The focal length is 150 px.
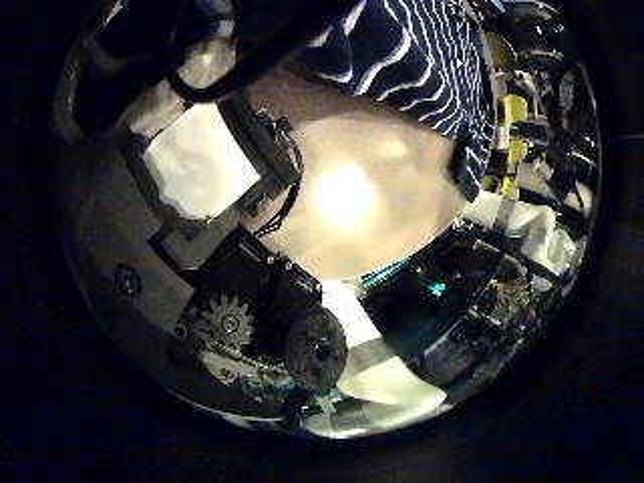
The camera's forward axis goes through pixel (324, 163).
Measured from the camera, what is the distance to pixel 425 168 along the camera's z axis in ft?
0.528

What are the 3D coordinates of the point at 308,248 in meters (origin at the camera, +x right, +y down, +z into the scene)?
(-0.014, 0.079, 0.128)

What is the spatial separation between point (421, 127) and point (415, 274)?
0.347m

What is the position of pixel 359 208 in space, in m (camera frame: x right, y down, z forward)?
(0.033, 0.042, 0.137)

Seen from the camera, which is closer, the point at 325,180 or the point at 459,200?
the point at 325,180

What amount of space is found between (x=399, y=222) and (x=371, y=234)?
41mm

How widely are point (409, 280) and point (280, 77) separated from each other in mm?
460

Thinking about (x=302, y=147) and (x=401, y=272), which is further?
(x=401, y=272)

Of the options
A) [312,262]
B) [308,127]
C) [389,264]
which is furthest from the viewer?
[389,264]

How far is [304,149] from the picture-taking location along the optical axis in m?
0.111

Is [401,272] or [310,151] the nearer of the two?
[310,151]

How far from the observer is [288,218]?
11.7 cm

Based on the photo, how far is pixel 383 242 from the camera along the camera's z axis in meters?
0.159

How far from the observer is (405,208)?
6.31 inches

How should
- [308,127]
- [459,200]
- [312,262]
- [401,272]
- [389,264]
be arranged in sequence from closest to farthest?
[308,127]
[312,262]
[389,264]
[459,200]
[401,272]

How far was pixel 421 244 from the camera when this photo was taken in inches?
7.63

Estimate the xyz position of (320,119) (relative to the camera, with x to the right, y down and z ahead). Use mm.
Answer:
(-2, -32, 111)

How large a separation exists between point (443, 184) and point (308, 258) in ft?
0.667

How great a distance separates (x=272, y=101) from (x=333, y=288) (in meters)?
0.277

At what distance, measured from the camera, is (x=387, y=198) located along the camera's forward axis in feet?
0.482

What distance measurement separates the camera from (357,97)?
0.383 ft

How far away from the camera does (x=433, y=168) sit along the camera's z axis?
0.167 m

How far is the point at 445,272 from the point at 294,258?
34.7cm
